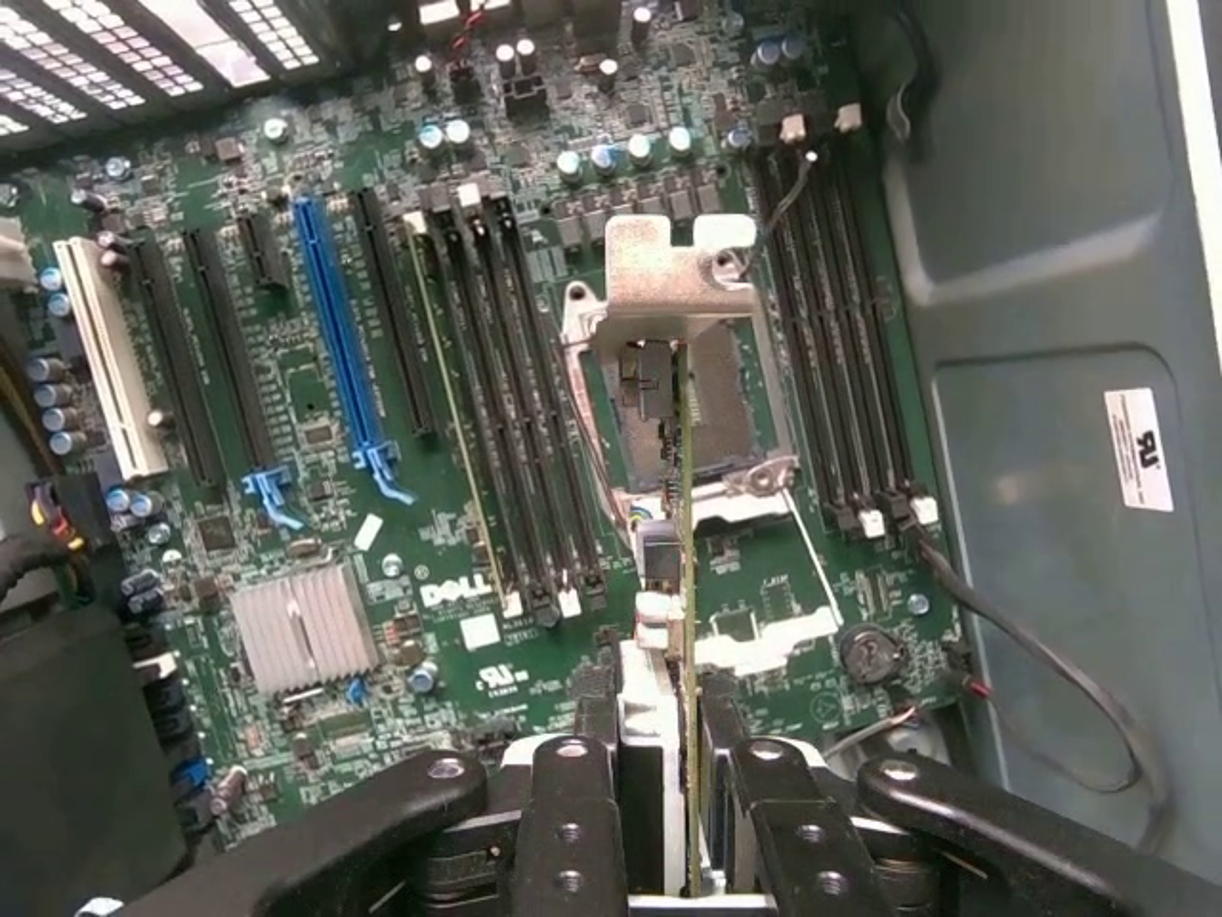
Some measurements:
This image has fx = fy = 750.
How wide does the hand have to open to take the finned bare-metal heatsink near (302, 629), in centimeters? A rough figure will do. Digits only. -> 5
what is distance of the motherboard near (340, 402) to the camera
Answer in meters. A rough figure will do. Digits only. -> 0.28
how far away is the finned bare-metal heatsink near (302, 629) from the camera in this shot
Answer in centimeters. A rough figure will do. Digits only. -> 28
